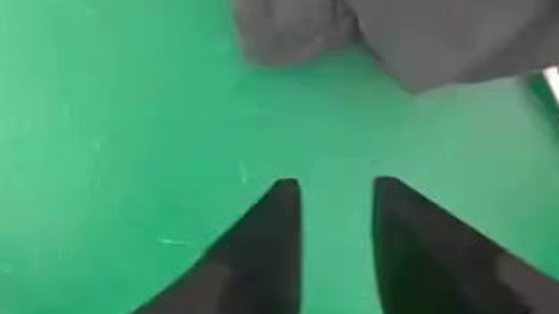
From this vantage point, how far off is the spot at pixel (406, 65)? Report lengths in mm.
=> 191 mm
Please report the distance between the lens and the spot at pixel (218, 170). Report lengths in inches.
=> 10.0 in
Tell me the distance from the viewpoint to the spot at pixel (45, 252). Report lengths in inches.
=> 10.7 in
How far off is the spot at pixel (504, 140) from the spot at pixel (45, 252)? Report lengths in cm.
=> 21.1 cm
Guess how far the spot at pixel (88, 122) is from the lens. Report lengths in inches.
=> 10.0 in
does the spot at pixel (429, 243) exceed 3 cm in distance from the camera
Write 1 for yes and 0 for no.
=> 1
